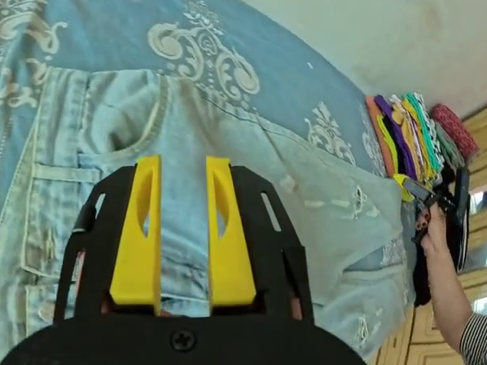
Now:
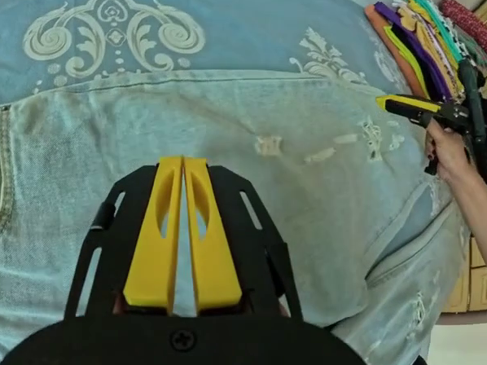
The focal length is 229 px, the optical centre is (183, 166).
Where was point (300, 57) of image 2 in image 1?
[311, 119]
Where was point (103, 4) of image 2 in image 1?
[202, 36]
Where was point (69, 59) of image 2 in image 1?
[180, 65]
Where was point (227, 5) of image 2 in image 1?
[275, 69]
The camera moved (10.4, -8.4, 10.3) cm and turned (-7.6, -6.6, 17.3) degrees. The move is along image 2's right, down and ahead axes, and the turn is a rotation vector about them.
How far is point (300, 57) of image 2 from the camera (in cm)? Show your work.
Same point in image 1: (311, 119)
Lens distortion: too large to triangulate
Depth by eye ~ 31.1 cm
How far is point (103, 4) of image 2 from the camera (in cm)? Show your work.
Same point in image 1: (202, 36)
Lens distortion: too large to triangulate
Depth by eye ~ 25.3 cm
